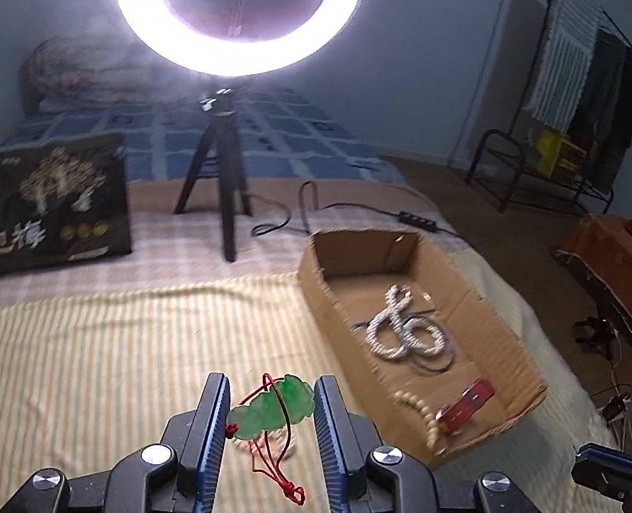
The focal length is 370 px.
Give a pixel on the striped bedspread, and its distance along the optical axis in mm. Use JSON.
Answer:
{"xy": [29, 422], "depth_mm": 205}

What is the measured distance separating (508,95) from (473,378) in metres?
2.317

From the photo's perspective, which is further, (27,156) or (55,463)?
(27,156)

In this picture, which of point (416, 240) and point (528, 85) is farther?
point (528, 85)

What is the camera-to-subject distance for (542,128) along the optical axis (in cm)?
194.7

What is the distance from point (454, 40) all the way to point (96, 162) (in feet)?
6.670

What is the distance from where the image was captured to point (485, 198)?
190.5 cm

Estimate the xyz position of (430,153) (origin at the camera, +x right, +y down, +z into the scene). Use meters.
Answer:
(0.710, -0.639, 2.134)

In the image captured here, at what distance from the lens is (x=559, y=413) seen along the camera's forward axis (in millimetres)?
346

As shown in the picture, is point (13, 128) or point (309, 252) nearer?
point (309, 252)

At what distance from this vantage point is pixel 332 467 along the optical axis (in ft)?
0.256

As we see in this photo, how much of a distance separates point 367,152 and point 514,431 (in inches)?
31.21

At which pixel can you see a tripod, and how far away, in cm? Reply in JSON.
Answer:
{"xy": [226, 178], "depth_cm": 41.8}

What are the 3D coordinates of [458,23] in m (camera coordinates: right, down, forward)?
(0.821, -1.294, 1.628)

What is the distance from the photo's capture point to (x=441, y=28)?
1.633m

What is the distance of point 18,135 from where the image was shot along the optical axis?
2.304ft

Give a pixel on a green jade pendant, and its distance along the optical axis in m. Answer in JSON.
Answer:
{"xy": [270, 407], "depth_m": 0.118}

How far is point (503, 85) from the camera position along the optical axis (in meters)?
1.951

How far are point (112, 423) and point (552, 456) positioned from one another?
16.93 inches

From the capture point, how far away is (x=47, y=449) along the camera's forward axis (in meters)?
0.196

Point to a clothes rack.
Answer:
[577,95]

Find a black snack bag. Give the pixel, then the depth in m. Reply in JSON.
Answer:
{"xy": [35, 208], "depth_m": 0.312}

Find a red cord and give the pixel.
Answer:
[276,474]
